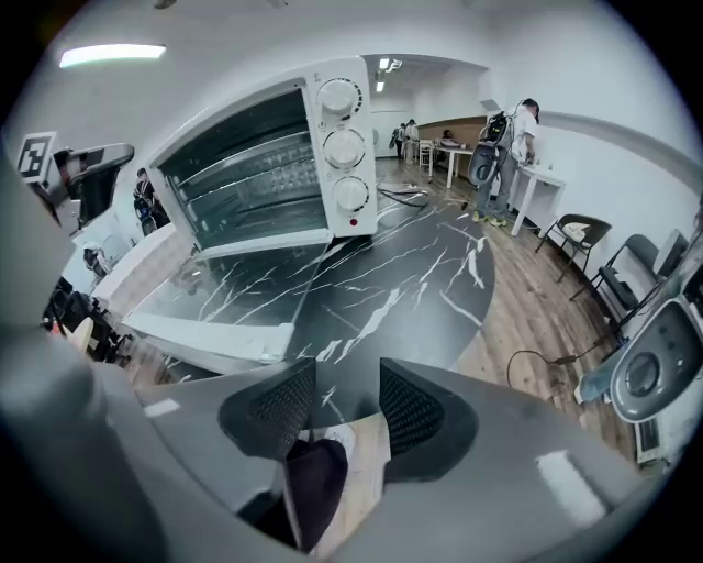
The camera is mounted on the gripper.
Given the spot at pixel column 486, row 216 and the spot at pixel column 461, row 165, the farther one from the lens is the spot at pixel column 461, row 165.
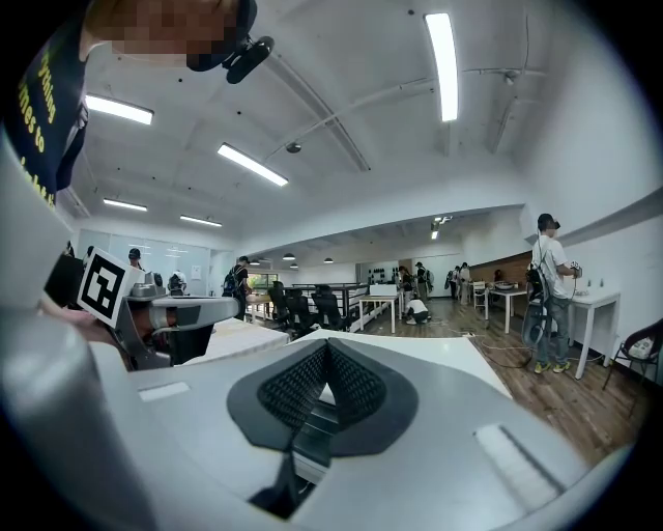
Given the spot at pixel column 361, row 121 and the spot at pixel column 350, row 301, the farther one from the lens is the spot at pixel column 350, row 301.
